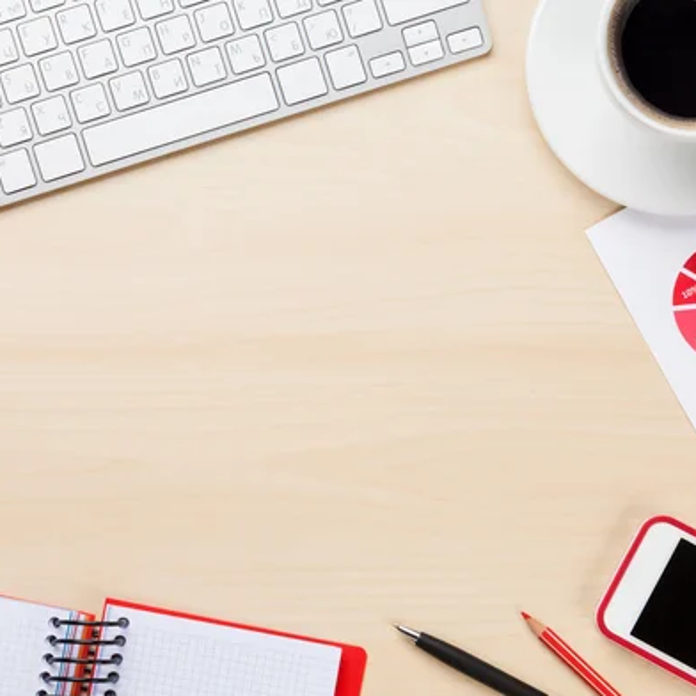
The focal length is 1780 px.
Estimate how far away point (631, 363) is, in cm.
85.6
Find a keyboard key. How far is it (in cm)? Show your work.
Position in the image: (181, 119)
Opposite edges: (87, 150), (274, 91)
Span in the image = √((274 - 87)² + (150 - 91)²) = 196 px
True span ≈ 9.3 cm
Distance from the camera = focal length × true span / span in the image = 1780 × 9.3 / 196 = 84.5 cm
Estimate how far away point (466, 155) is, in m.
0.854
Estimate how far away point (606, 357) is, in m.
0.856
